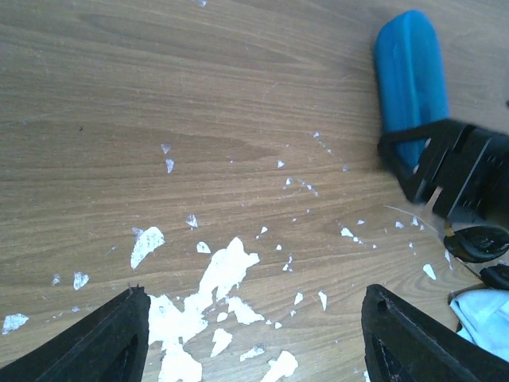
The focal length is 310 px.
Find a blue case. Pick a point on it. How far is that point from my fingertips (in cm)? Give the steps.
Where the fingertips would meet: pixel (255, 306), depth: about 9.5 cm
Blue case: pixel (412, 87), depth: about 27.4 cm
Forward = object depth - fingertip depth = 27.4 - 9.5 = 17.9 cm
Right of the fingertips: about 14.0 cm
Down from the fingertips: about -12.8 cm
Distance = sqrt(forward^2 + right^2 + down^2) = sqrt(17.9^2 + 14.0^2 + (-12.8)^2) = 26.1 cm
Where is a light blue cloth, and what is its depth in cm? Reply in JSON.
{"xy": [481, 309], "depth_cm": 32.6}
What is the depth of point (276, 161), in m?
0.239
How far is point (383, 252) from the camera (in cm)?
28.2
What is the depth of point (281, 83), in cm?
24.9
